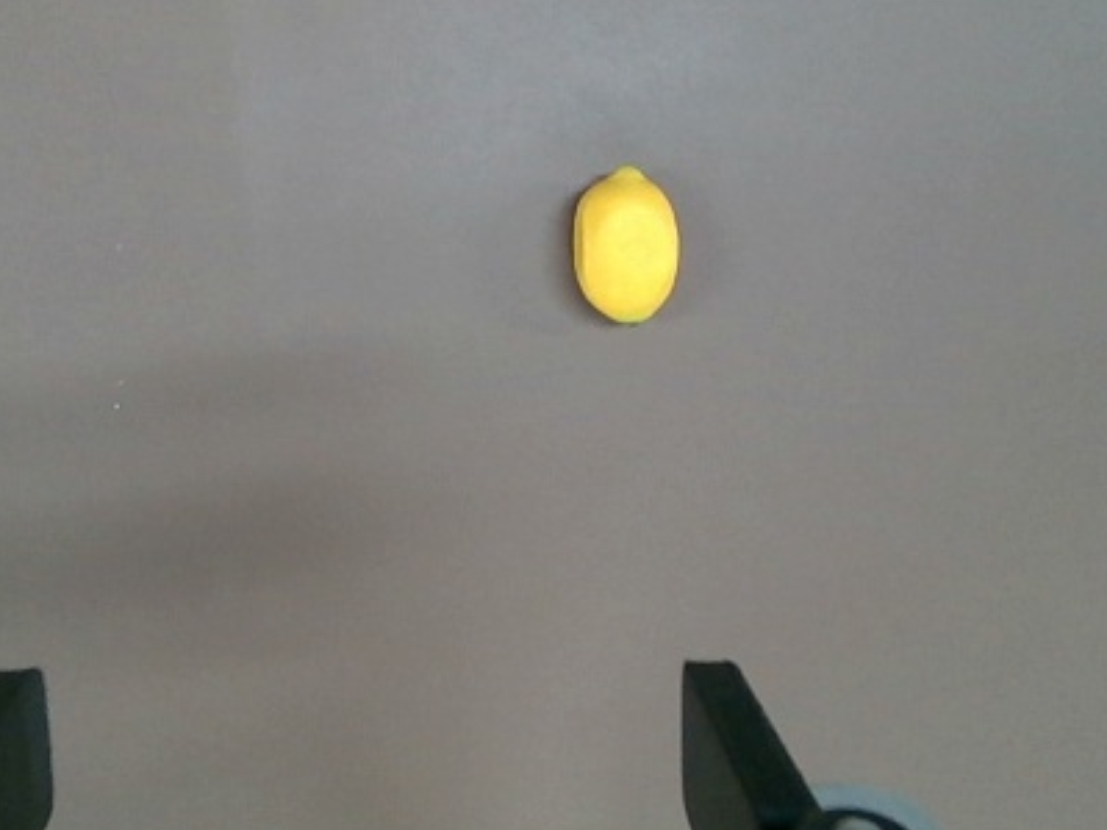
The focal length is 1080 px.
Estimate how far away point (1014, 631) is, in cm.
69.4
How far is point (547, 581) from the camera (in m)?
0.681
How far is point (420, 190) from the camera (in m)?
0.653
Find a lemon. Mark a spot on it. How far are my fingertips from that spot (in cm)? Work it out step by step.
Where the fingertips would meet: pixel (366, 684), depth ≈ 16.4 cm
Lemon: pixel (625, 226), depth ≈ 60.9 cm
Ahead = object depth - fingertip depth = 60.9 - 16.4 = 44.5 cm
Right of the fingertips ≈ 11.7 cm
Down from the fingertips ≈ -9.8 cm
Distance = sqrt(ahead^2 + right^2 + down^2) = sqrt(44.5^2 + 11.7^2 + (-9.8)^2) = 47.0 cm
